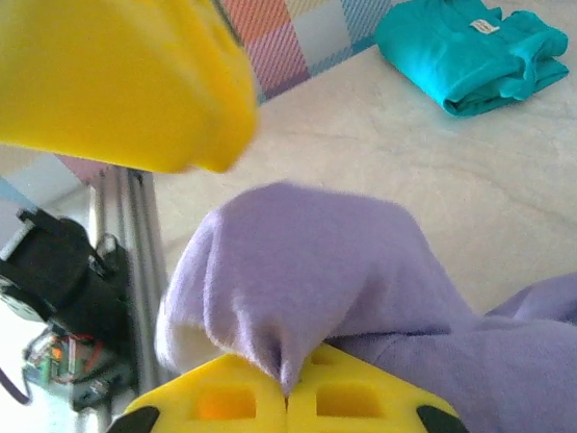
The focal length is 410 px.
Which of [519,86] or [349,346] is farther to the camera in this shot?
[519,86]

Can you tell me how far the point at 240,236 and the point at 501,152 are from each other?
1.379 feet

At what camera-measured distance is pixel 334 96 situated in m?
0.592

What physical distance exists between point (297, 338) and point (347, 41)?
2.335ft

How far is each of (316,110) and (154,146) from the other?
538 mm

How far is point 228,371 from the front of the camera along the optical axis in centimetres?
7.6

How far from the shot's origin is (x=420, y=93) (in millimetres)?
528

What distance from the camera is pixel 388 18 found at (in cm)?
58.1

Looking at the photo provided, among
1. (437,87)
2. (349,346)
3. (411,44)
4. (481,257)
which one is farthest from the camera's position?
(411,44)

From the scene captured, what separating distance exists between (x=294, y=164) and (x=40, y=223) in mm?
291

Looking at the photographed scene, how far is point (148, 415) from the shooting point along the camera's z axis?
6.2 cm

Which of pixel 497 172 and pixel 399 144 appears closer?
pixel 497 172

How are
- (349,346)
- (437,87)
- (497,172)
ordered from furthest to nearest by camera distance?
(437,87) > (497,172) > (349,346)

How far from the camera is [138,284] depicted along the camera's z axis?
0.480 metres

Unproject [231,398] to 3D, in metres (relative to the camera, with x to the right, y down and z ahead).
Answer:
(-0.010, 0.032, 0.072)

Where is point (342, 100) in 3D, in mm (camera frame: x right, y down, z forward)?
(76, -164, 576)

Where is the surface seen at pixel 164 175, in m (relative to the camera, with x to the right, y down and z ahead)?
(-0.187, -0.062, 0.612)

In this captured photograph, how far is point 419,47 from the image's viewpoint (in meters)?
0.513

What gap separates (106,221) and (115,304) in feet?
0.626

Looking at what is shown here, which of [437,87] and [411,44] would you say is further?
[411,44]

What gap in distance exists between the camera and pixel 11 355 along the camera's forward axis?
47.7 centimetres

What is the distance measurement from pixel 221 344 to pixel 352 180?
41.2 centimetres

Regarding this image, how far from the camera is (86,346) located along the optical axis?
1.405ft
